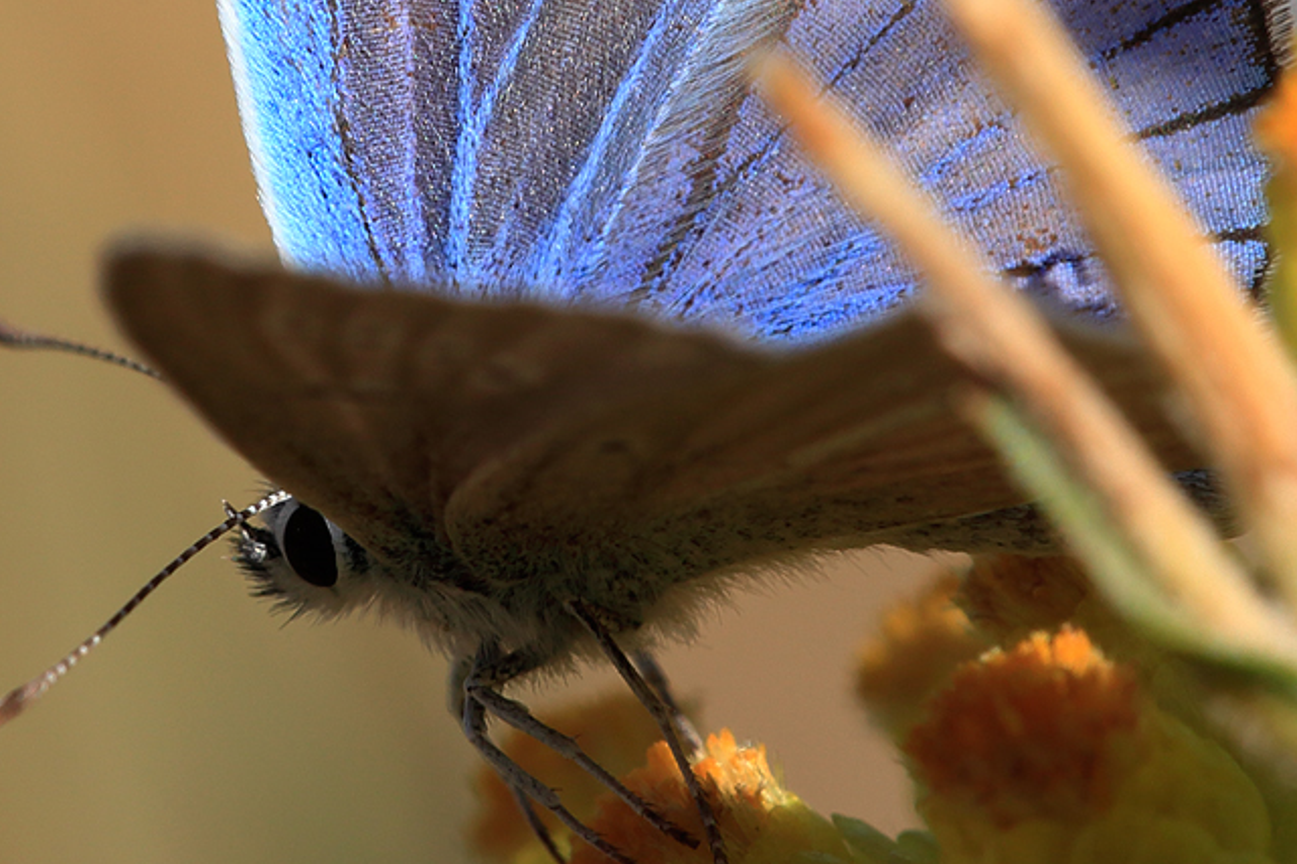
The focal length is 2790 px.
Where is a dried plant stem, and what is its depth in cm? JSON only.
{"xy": [1032, 371], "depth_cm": 4.4}
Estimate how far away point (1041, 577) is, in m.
0.07
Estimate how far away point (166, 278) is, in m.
0.05
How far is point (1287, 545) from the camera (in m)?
0.04
